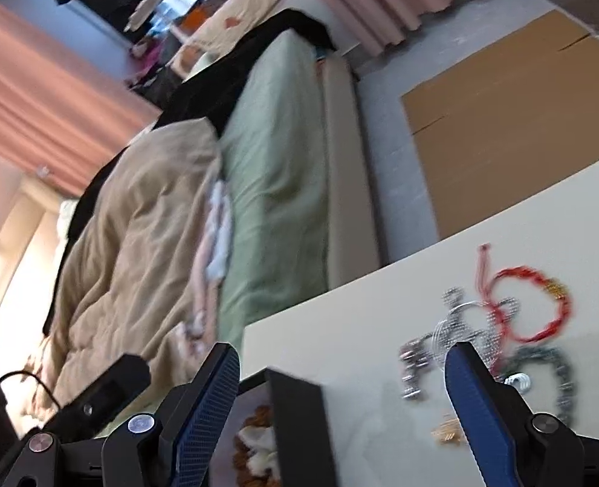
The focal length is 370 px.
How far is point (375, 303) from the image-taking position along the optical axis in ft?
0.943

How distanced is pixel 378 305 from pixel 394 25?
55.41 inches

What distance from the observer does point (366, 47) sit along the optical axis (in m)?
1.380

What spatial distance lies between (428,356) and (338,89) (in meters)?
1.077

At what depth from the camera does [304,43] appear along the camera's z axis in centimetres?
112.5

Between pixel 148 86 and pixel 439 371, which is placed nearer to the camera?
pixel 439 371

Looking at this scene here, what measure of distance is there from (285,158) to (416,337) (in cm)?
50.5

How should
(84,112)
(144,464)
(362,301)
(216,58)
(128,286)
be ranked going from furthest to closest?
(84,112), (216,58), (128,286), (362,301), (144,464)

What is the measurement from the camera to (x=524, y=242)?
213 millimetres

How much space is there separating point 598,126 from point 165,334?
92.9 centimetres

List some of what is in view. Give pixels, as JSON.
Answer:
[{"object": "red cord bracelet", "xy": [534, 307]}]

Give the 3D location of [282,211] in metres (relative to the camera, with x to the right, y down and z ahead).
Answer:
(-0.028, -0.052, 0.603)

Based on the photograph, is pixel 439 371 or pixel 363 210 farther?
pixel 363 210

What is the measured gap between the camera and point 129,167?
70.3 cm

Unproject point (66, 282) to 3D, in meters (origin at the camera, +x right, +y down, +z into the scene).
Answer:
(-0.609, 0.096, 0.829)

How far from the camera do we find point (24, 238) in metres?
1.904

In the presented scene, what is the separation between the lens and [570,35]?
2.460 feet

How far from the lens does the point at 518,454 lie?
0.199ft
